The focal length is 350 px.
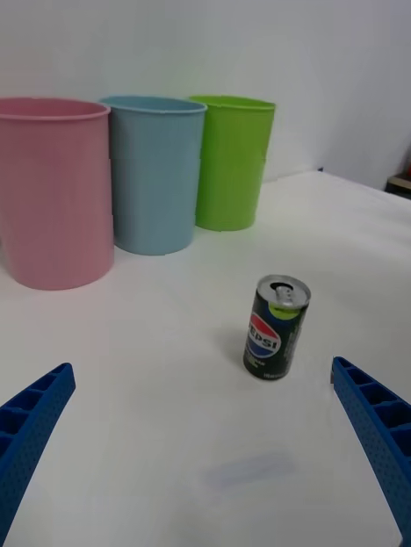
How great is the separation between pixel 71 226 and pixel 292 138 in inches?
27.94

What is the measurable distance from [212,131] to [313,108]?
50.3 centimetres

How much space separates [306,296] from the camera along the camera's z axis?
33.1 cm

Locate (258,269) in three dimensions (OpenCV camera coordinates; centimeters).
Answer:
(8.6, -0.7, 56.2)

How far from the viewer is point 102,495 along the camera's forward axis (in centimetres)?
26.3

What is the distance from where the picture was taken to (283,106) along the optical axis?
2.777ft

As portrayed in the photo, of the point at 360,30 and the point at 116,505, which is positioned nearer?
the point at 116,505

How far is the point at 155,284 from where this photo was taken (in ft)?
1.67

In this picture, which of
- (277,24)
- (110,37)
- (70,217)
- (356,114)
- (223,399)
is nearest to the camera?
(223,399)

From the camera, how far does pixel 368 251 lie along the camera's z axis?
2.113ft

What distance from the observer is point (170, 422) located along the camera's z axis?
0.32 meters

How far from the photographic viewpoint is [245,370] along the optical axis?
0.38 meters

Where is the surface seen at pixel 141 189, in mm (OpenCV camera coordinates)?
(-95, -126, 514)

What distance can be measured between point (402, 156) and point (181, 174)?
4.534 feet

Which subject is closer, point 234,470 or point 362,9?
point 234,470

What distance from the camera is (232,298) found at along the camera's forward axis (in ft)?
1.61

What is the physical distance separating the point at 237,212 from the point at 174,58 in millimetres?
291

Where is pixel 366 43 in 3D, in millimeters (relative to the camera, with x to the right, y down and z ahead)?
(446, -637, 944)

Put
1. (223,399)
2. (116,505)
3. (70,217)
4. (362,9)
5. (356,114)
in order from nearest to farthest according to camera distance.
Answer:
(116,505) < (223,399) < (70,217) < (362,9) < (356,114)

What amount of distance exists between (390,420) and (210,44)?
704 mm

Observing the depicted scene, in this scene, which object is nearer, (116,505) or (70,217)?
(116,505)

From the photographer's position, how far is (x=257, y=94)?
0.77m

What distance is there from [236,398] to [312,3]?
84.7 cm
